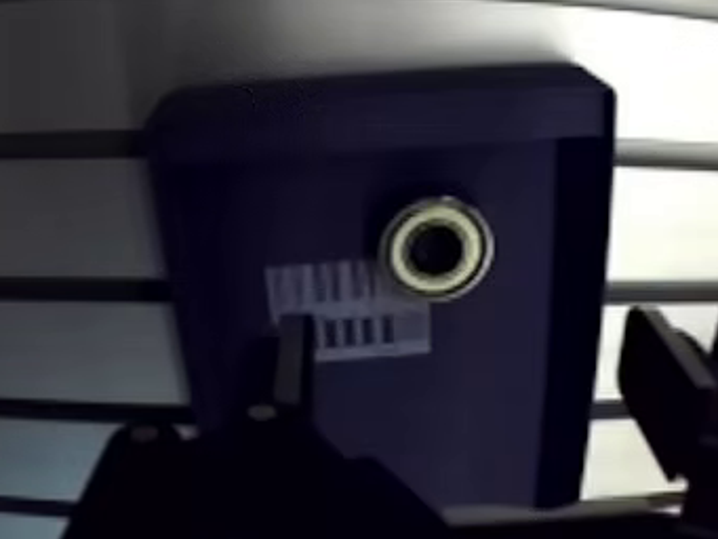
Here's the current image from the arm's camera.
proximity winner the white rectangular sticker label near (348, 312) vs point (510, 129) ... point (510, 129)
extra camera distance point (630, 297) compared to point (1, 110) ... 0.041 meters
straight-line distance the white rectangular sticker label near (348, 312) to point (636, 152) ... 0.107 meters
